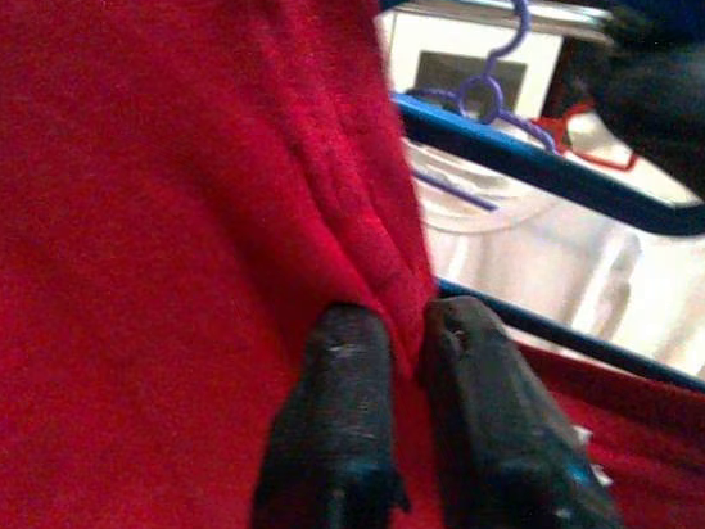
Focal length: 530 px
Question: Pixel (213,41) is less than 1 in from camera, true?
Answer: No.

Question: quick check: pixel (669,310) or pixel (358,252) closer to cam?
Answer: pixel (358,252)

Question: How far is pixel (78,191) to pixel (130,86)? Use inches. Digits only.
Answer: 0.8

